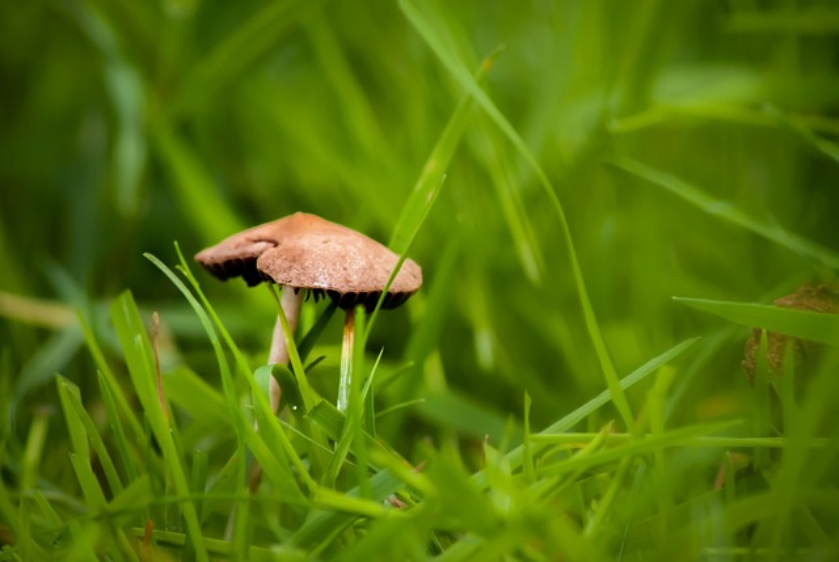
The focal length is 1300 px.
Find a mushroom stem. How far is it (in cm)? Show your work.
Location: (279, 338)
Edges: (274, 413), (292, 288)
Size in pixels = √((292 - 274)² + (413 - 288)²) = 126 px
True size ≈ 1.8 cm
Distance from the camera = focal length × true size / size in pixels = 1300 × 1.8 / 126 = 18.6 cm
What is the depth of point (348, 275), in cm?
17.2
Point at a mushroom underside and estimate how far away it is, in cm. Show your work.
Location: (311, 292)
Edges: (203, 266), (405, 300)
Size in pixels = √((405 - 203)² + (300 - 266)²) = 205 px
True size ≈ 2.9 cm
Distance from the camera = focal length × true size / size in pixels = 1300 × 2.9 / 205 = 18.4 cm
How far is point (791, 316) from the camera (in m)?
0.17
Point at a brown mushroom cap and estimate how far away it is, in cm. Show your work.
Location: (313, 262)
Edges: (201, 252), (421, 278)
Size in pixels = √((421 - 201)² + (278 - 252)²) = 222 px
True size ≈ 3.0 cm
Distance from the camera = focal length × true size / size in pixels = 1300 × 3.0 / 222 = 17.6 cm
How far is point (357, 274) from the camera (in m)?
0.17
